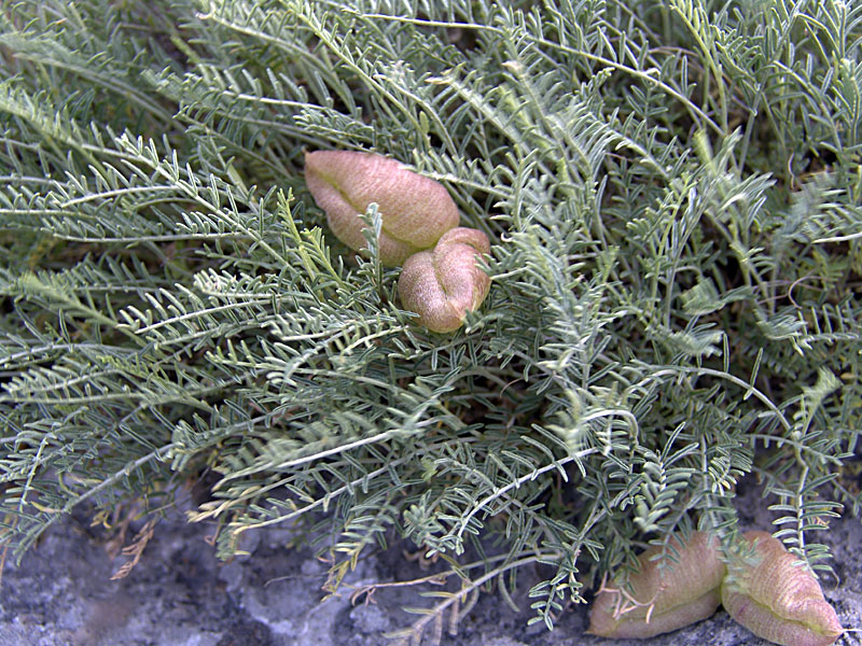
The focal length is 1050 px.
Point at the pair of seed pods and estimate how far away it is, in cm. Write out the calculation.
Location: (404, 230)
Opposite edges: (316, 151), (480, 304)
Span in the image = √((480 − 316)² + (304 − 151)²) = 224 px
True span ≈ 5.0 cm
Depth = focal length × true span / span in the image = 1050 × 5.0 / 224 = 23.4 cm
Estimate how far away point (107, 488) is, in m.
0.249
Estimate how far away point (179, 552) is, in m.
0.275
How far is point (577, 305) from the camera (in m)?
0.202
